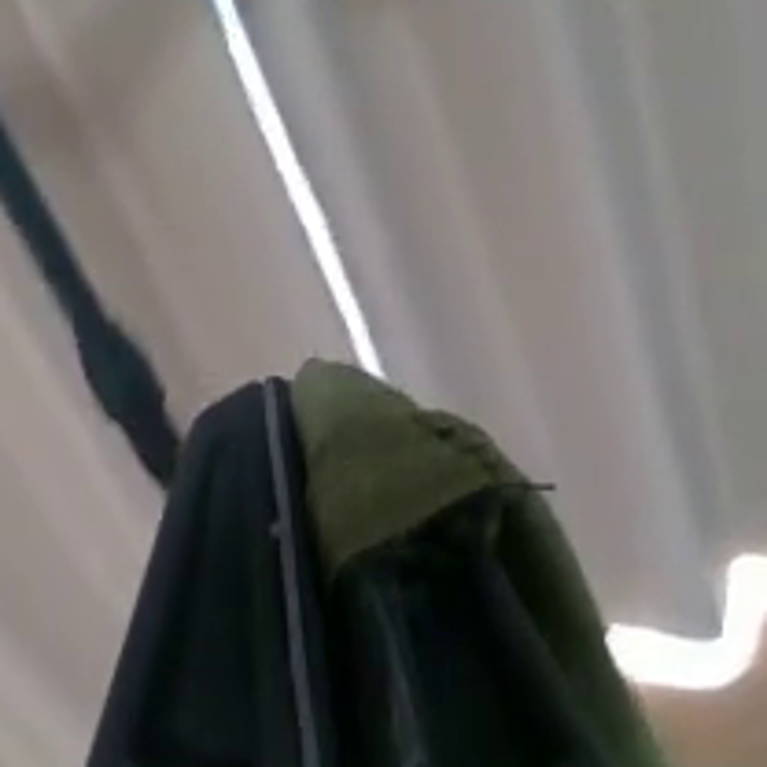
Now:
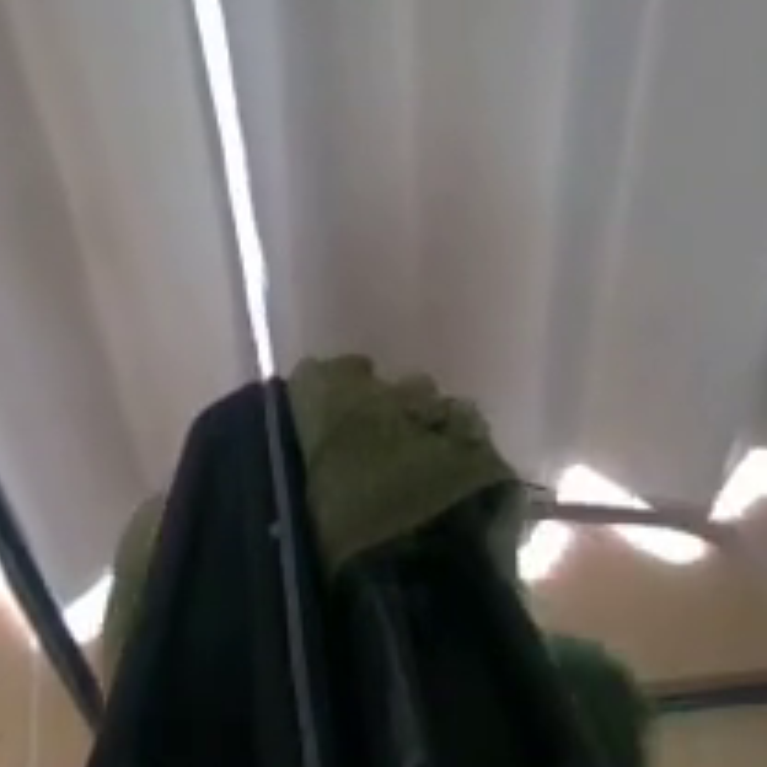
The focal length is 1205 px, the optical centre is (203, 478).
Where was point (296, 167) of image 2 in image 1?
[416, 328]
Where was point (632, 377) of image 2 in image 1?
[760, 445]
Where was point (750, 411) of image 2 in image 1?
out of view
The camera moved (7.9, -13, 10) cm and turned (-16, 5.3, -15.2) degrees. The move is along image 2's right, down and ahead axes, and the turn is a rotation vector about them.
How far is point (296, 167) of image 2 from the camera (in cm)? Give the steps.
In image 1: (416, 328)
Lens distortion: small
Corrected for the turn = (416, 328) rotated by (16, -5.3, 15.2) degrees = (394, 25)
Shift in y = 25 - 167 = -142 px
Pixels from centre = 25 - 478 = -453 px
Depth = (focal length × move down - pixels from centre × move ahead) / shift = (1205 × (-13) - (-453) × 10) / (-142) = (-15665 - (-4530)) / (-142) = -11135 / (-142) = 78.4 cm
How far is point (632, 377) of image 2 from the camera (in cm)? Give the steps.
In image 1: (760, 445)
Lens distortion: small
Corrected for the turn = (760, 445) rotated by (16, -5.3, 15.2) degrees = (679, 244)
Shift in y = 244 - 377 = -133 px
Pixels from centre = 244 - 478 = -234 px
Depth = (focal length × move down - pixels from centre × move ahead) / shift = (1205 × (-13) - (-234) × 10) / (-133) = (-15665 - (-2340)) / (-133) = -13325 / (-133) = 100.2 cm
